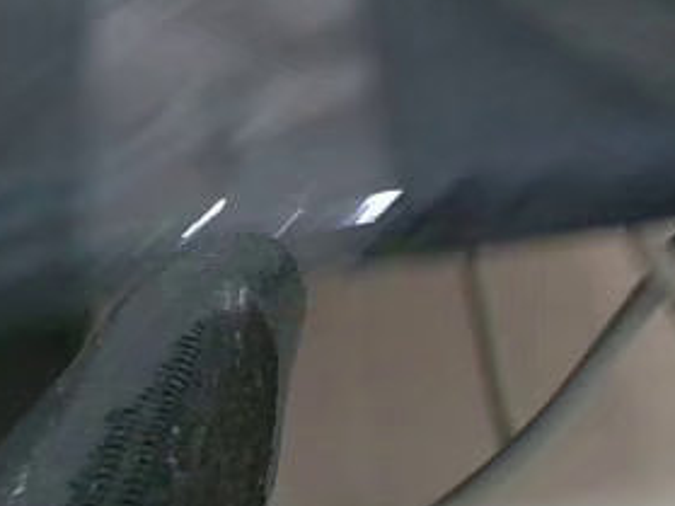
Between the point at 107,27 and the point at 56,441, which is at greater depth? Reply in plain English.
Of the point at 107,27 and the point at 56,441, the one farther from the camera is the point at 107,27.
Check which of the point at 492,6 and the point at 139,483 is farther from the camera. Reply in plain English.
Depth comparison of the point at 492,6 and the point at 139,483: the farther is the point at 492,6.
Depth estimate for the point at 122,441, please. [metres] Reply in plain English.
From where the picture was taken, the point at 122,441 is about 0.07m away.
